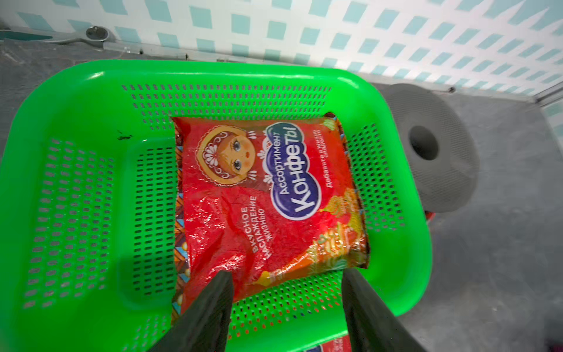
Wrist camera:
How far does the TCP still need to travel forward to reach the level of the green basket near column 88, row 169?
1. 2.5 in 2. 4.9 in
2
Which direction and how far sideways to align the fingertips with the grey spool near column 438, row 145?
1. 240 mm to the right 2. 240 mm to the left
1
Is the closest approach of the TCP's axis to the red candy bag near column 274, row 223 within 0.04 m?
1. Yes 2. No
2
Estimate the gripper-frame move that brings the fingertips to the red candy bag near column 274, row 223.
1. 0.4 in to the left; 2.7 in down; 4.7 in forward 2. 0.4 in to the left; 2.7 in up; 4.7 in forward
1
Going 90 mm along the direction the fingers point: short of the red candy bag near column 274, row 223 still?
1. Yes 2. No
1
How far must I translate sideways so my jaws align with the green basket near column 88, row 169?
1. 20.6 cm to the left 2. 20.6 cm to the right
1
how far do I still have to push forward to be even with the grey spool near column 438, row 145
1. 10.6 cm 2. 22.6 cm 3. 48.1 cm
2
